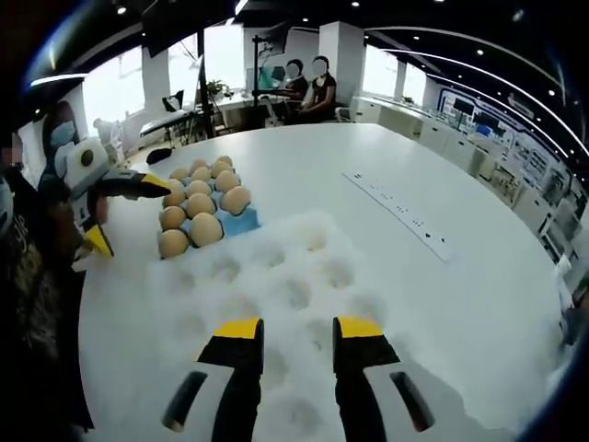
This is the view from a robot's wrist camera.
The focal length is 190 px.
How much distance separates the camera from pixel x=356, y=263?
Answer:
19.9 centimeters.
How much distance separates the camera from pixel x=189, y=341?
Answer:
12.9 centimeters.
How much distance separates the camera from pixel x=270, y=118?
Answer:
203.6 centimeters.
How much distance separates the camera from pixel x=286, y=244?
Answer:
21.4 centimeters.
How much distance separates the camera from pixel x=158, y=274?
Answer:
17.2 centimeters.
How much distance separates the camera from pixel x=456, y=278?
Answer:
21.1 centimeters.
